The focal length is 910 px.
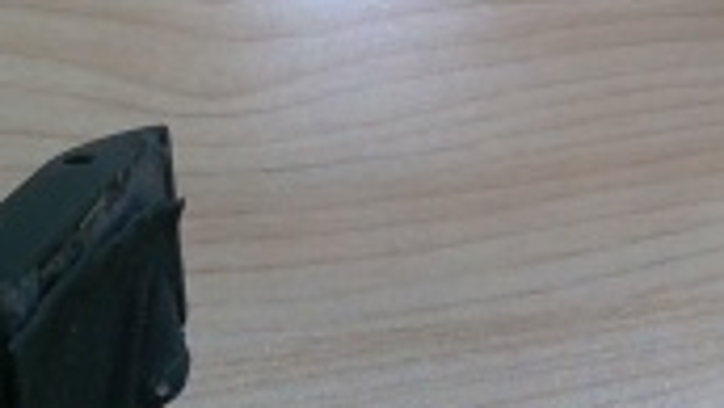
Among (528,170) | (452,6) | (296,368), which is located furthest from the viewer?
(452,6)

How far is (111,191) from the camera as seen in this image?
0.267 feet

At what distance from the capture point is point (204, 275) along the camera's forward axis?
0.125m

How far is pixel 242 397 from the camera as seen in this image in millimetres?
115

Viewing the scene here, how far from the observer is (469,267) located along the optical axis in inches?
5.30

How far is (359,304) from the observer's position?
5.00 inches

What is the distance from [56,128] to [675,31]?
0.397ft

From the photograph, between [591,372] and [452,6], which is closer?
[591,372]

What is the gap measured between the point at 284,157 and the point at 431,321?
3.5 cm

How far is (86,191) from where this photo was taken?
0.080m

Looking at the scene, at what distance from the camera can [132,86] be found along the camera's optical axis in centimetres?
14.4

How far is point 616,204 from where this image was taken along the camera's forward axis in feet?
0.488

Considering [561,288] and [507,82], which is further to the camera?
[507,82]

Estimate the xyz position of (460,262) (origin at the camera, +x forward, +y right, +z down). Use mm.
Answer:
(135, 15, 9)

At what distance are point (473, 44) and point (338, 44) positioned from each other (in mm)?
26

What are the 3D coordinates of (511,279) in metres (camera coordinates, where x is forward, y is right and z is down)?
(0.135, 0.022, 0.011)

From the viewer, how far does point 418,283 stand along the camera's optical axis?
5.16 inches

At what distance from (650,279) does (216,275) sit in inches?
2.59

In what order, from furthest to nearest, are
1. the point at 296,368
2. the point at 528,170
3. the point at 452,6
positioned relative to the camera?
the point at 452,6, the point at 528,170, the point at 296,368

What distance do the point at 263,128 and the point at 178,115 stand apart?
1.3 centimetres

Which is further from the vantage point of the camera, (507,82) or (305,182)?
(507,82)

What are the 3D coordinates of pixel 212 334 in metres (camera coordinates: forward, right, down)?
(0.120, -0.019, 0.017)

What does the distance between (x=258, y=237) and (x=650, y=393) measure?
0.195 feet
